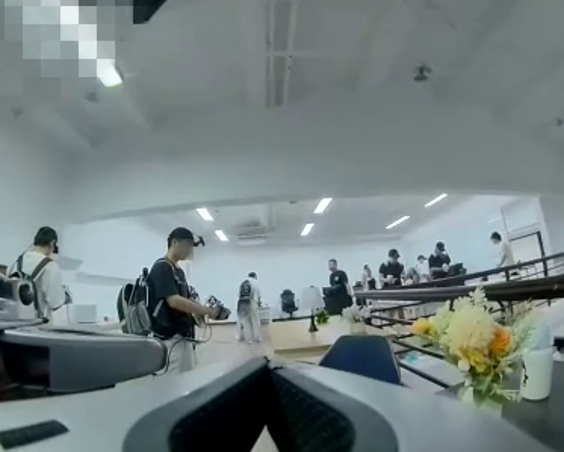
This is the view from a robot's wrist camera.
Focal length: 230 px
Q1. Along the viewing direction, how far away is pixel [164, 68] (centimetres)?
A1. The camera is 201.3 cm from pixel [164, 68].

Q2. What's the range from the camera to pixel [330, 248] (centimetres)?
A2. 530.1 cm from the camera.

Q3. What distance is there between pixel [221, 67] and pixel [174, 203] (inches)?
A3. Estimated: 63.2 in.

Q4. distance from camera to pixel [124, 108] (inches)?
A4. I'd estimate 83.3 in.

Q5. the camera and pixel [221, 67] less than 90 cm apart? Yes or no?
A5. No

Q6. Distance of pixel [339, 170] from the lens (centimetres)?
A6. Looks like 268.9 cm.

